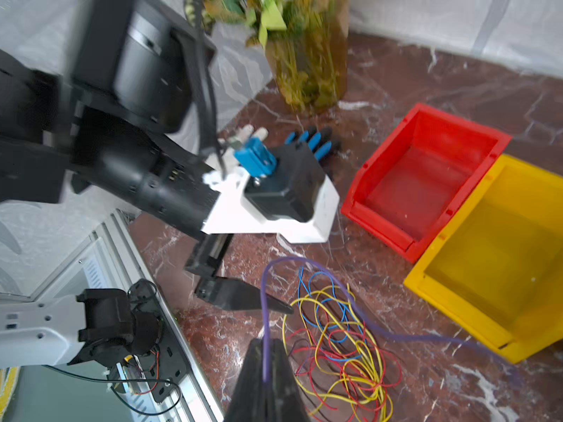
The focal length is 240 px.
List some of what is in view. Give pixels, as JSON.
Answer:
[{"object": "purple cable", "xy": [265, 317]}]

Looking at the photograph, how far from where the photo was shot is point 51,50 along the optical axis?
366 millimetres

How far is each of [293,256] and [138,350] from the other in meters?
0.284

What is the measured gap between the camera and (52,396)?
0.411 metres

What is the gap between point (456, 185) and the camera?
1.252ft

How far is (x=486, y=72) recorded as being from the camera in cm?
45.0

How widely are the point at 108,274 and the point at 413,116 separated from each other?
2.108 feet

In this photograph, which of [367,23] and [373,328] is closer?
[373,328]

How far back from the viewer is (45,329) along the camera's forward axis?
24.3 cm

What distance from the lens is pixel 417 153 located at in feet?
1.376

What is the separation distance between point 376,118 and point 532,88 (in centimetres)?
23.1

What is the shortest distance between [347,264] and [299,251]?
0.079 meters

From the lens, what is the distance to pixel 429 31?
1.730 feet

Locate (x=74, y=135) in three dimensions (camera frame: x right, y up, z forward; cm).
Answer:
(-12.5, 4.2, 13.4)

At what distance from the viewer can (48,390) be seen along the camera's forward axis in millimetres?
418

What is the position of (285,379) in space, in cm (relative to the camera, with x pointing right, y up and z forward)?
(0.1, -4.6, 7.0)

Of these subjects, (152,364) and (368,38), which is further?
(368,38)

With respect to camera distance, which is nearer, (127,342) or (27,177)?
(27,177)
